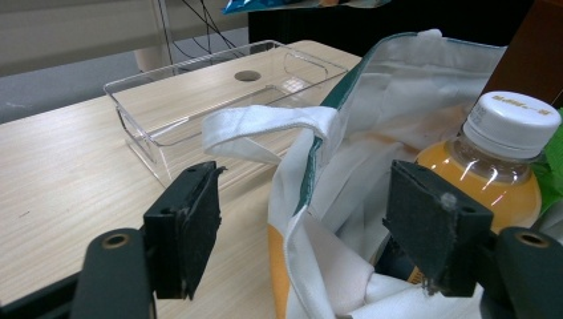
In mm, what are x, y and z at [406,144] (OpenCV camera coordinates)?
(149, -17, 338)

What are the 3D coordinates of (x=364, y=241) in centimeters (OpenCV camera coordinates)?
(7.6, 7.4, 25.8)

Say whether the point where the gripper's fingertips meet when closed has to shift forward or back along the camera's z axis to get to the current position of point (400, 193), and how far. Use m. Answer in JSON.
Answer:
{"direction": "back", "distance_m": 0.023}

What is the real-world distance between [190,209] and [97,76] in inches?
92.59

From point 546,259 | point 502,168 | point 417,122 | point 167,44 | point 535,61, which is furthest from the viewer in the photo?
point 167,44

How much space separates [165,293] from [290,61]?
1.460 feet

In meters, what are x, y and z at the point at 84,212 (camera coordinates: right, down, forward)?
(-0.191, 0.052, 0.278)

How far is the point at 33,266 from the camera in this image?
0.234 m

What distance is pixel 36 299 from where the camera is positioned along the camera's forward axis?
0.179 ft

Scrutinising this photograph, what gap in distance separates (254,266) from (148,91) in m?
0.362

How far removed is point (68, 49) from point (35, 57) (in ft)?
0.429

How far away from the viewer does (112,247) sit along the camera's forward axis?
0.061 metres

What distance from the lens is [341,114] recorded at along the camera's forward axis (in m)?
0.175

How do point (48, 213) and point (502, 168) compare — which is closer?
point (502, 168)

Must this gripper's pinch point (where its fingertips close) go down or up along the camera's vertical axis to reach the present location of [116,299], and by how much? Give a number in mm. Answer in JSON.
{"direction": "down", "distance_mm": 17}

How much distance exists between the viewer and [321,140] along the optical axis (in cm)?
15.2

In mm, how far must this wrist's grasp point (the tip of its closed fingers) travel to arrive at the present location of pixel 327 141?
44

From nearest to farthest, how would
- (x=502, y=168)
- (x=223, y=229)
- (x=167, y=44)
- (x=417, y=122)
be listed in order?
(x=502, y=168)
(x=223, y=229)
(x=417, y=122)
(x=167, y=44)

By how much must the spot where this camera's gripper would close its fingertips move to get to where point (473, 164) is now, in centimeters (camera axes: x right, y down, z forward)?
(7.8, -0.4, 1.9)

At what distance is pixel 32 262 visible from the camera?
0.236 meters

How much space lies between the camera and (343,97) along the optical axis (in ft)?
0.579

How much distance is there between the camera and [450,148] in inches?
5.60

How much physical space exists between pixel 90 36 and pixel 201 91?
124.5 cm

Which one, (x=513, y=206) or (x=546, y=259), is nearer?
(x=546, y=259)

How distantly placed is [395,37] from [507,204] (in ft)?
0.504

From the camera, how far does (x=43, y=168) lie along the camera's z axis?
12.70 inches

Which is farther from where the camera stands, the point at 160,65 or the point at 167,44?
the point at 160,65
